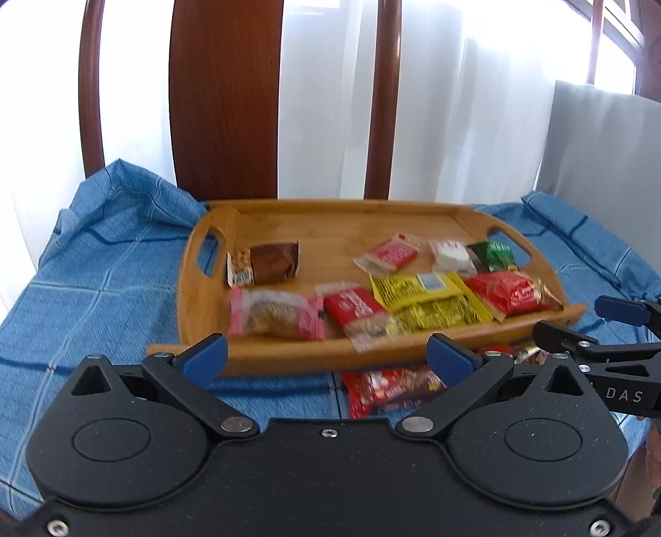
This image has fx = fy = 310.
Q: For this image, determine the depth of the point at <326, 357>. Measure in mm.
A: 180 millimeters
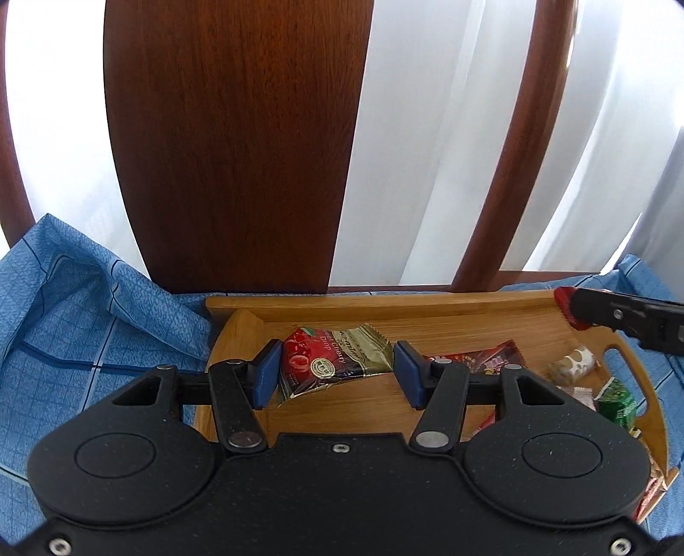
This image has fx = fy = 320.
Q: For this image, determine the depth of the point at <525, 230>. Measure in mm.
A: 316 millimeters
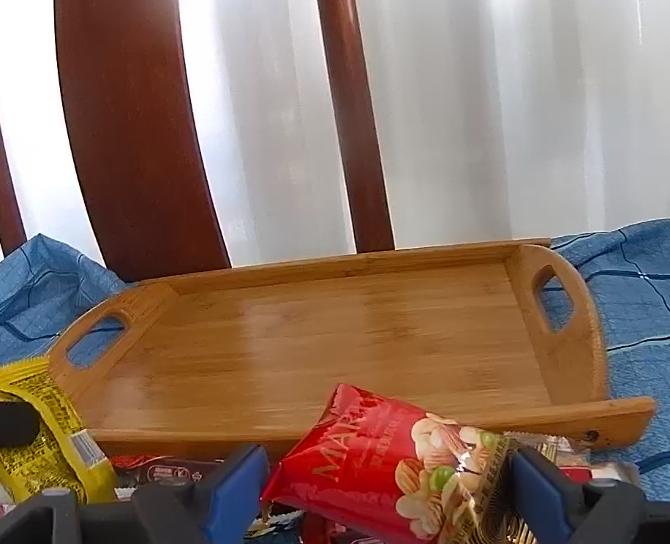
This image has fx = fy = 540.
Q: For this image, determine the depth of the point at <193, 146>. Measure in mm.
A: 456 millimeters
